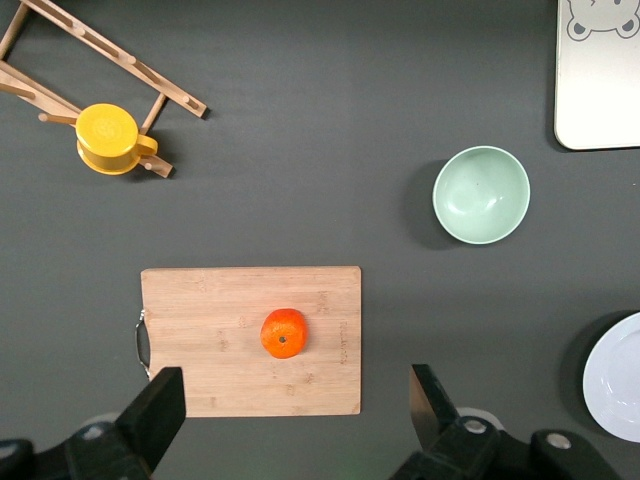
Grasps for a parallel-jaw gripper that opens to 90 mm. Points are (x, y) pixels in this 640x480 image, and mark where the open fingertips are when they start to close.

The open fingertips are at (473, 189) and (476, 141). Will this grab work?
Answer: Yes

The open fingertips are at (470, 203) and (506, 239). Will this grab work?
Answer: Yes

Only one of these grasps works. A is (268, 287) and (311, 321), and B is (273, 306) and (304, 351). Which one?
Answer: B

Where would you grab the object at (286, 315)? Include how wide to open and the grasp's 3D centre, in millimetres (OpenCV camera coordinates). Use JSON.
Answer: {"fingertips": [[255, 325], [313, 338]], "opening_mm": 86, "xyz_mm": [-57, 129, 570]}

